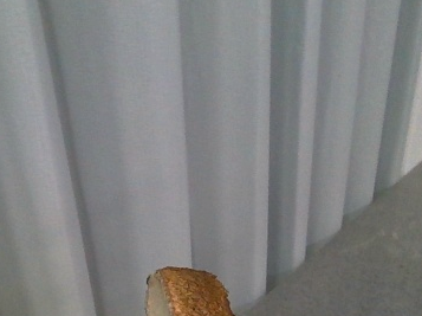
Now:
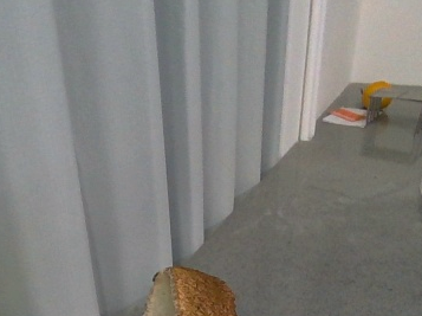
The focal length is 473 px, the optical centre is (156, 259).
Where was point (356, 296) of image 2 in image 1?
out of view
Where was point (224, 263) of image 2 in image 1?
[328, 281]
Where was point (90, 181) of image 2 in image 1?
[202, 190]
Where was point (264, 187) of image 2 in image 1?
[380, 206]
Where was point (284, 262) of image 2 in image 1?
[393, 286]
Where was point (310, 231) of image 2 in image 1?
out of view
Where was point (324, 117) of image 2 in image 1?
out of view
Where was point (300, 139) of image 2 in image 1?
out of view
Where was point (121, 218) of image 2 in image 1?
[228, 227]
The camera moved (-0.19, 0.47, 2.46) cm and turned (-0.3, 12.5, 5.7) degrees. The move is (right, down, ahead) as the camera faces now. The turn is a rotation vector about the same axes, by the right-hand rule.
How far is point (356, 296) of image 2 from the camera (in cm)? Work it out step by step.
In image 1: out of view, so can't triangulate
Depth ≈ 56.2 cm
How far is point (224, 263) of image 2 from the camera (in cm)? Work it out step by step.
In image 1: (328, 281)
Lens distortion: small
Corrected for the turn = (328, 281) rotated by (0.3, -12.5, -5.7) degrees = (219, 266)
Parallax in x = 219 − 224 = -5 px, too small to triangulate
Depth ≈ 65.3 cm
